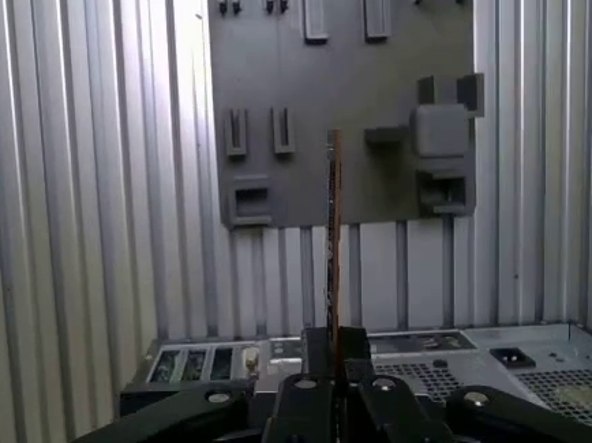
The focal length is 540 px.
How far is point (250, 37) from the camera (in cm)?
41.0
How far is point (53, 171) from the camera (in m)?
0.419
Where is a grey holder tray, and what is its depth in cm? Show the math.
Position in the image: (341, 37)
Edges: (213, 86), (480, 81)
Apparent span = √((480 - 213)² + (86 - 81)²) = 267 px
True span ≈ 19.9 cm
Distance = focal length × true span / apparent span = 540 × 19.9 / 267 = 40.2 cm
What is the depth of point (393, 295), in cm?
44.5
